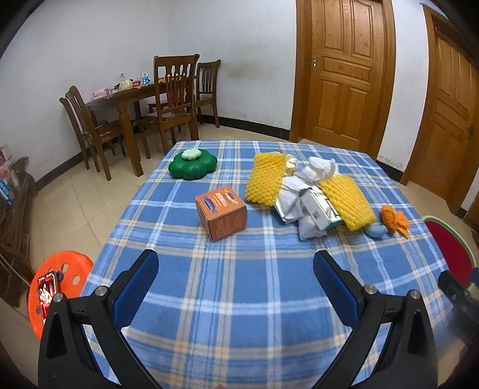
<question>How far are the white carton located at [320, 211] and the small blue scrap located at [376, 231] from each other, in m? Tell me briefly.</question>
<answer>Straight line: 0.110 meters.</answer>
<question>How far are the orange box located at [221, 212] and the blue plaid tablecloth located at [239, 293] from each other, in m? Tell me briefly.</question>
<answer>Straight line: 0.091 meters.</answer>
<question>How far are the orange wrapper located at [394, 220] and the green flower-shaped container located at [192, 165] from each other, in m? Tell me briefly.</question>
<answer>Straight line: 0.362 meters.</answer>
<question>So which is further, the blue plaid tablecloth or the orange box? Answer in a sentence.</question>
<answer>The orange box is further away.</answer>
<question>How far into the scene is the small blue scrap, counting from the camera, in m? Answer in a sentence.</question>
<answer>Its depth is about 0.206 meters.</answer>
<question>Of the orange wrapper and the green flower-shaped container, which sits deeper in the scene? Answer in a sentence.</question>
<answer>The green flower-shaped container lies farther out.</answer>
